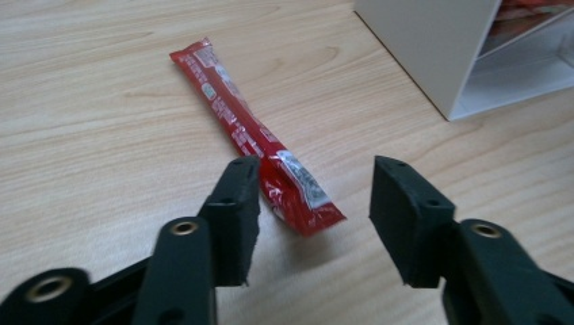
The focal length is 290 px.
Input: Say the depth of the pale wood-grain table at [87, 115].
(1) 0.34 metres
(2) 0.16 metres
Output: 2
Input: Tell me how far into the scene the spot at [26, 156] sits, measured from the camera.
(1) 0.04 metres
(2) 0.07 metres
(3) 0.14 metres
Output: 3
Input: What's the z-distance of the spot at [293, 130] from the camera?
(1) 0.78 metres
(2) 0.08 metres
(3) 0.16 metres
(4) 0.36 metres
Output: 3
Input: Am I right that the spot at [267, 257] is closer to the camera than the spot at [201, 98], or not?
(1) Yes
(2) No
Output: 1
